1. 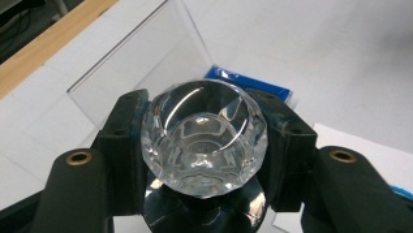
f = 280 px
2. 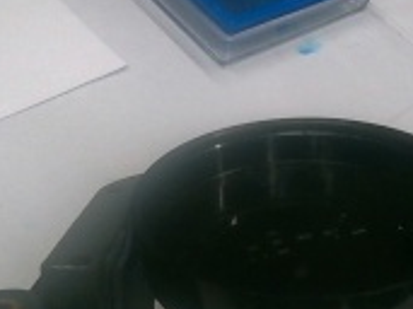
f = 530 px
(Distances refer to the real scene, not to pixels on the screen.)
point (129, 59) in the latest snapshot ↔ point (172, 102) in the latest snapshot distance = 1.0 inches
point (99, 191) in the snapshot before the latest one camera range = 2.5 inches
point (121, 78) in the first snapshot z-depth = 8.9 inches
